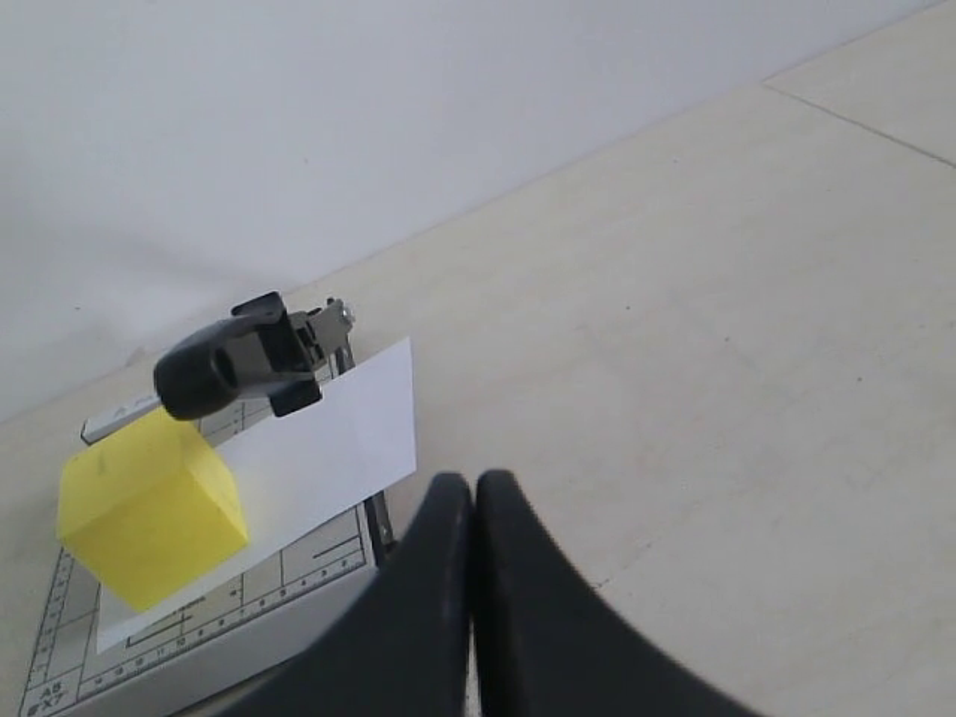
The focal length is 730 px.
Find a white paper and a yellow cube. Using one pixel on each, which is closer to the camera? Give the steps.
White paper: pixel (303, 466), depth ≈ 39.2 cm
Yellow cube: pixel (151, 514), depth ≈ 33.1 cm
Compare the depths: 33.1 < 39.2
Closer: yellow cube
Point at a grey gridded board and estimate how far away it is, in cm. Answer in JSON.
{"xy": [260, 619], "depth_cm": 32.3}
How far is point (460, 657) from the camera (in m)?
0.071
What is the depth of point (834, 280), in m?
0.413
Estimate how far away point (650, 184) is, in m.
0.565
